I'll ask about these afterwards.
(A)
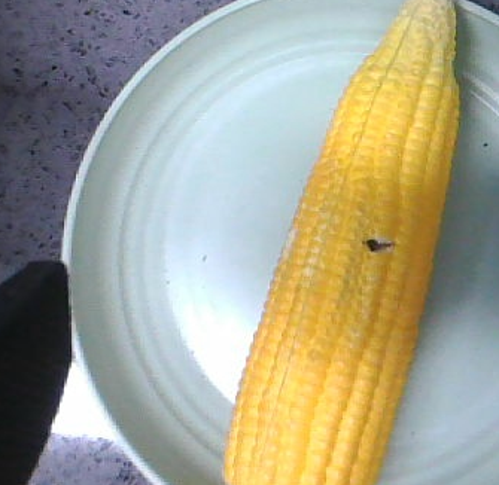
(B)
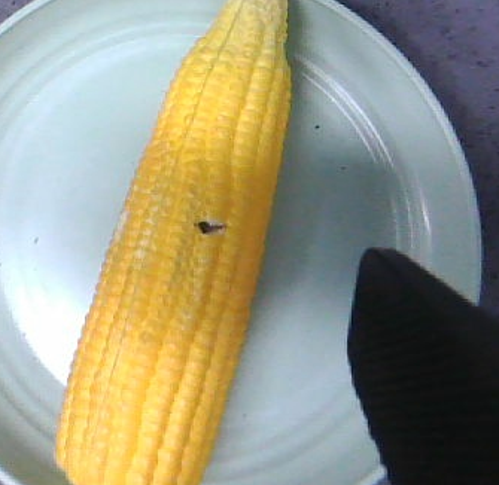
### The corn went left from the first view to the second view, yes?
Yes

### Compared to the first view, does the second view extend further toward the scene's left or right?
Right

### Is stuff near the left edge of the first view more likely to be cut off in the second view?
Yes

